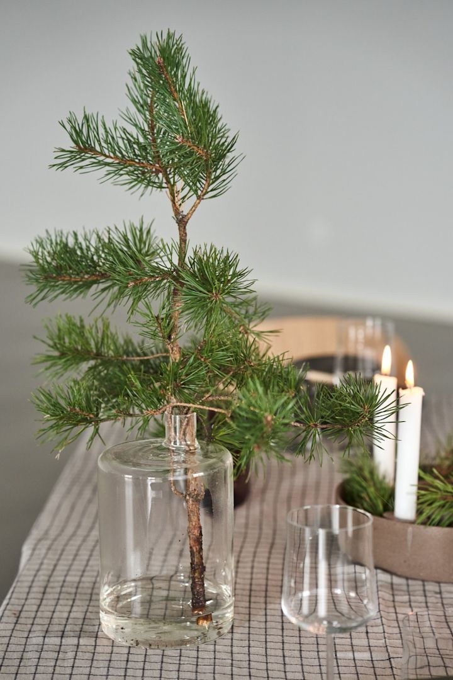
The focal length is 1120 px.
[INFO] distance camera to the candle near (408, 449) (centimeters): 109.4
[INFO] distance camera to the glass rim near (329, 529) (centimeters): 94.8
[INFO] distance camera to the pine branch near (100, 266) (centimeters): 102.6
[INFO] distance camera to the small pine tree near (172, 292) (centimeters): 98.3
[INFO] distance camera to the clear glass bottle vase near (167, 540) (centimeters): 98.7
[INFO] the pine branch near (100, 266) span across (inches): 2.7
